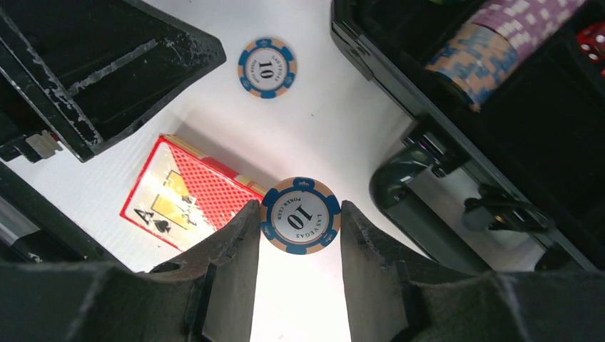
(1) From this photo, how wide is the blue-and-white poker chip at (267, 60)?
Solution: 0.040 m
